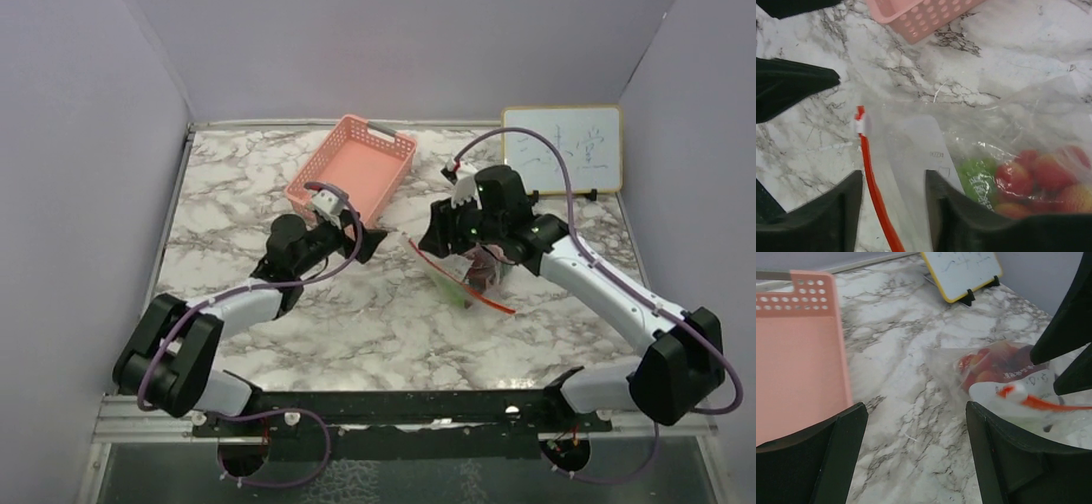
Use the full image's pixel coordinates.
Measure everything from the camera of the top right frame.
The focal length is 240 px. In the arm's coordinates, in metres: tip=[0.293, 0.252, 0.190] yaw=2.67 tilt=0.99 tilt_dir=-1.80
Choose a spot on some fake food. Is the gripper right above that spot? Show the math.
Fake food: at (1035, 180)
Where the gripper would land: (943, 166)
Error right in the image ≈ 0.108 m
Error up in the image ≈ -0.016 m
Image right, in the arm's axes = (cos(yaw), sin(yaw)) = (cos(2.67), sin(2.67)) = (-0.891, 0.454)
Image up, in the arm's axes = (-sin(yaw), cos(yaw)) = (-0.454, -0.891)
Move = error right × image right + error up × image up = 0.108 × (-0.891, 0.454) + (-0.016) × (-0.454, -0.891) = (-0.089, 0.063) m
Goal = tip + move = (0.293, 0.252) + (-0.089, 0.063) = (0.204, 0.315) m
Distance to move = √((-0.089)² + 0.063²) = 0.109 m
Lined up (within 0.02 m)? 0.109 ≥ 0.02, so no
